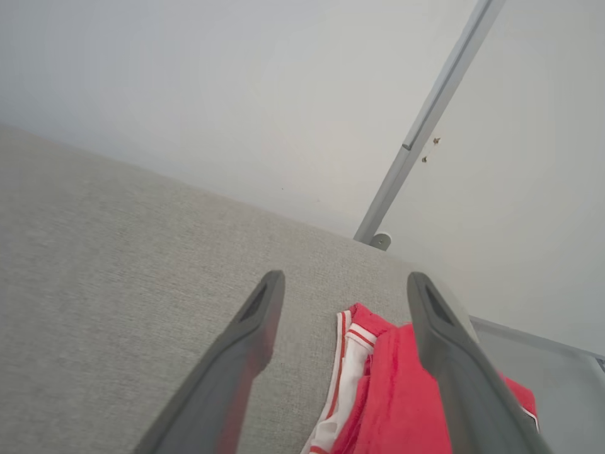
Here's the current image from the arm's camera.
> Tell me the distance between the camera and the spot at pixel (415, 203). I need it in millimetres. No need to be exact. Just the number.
630
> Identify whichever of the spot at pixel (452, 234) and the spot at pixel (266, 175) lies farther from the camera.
spot at pixel (452, 234)
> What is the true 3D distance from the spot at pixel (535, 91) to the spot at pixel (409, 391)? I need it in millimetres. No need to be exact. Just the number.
532
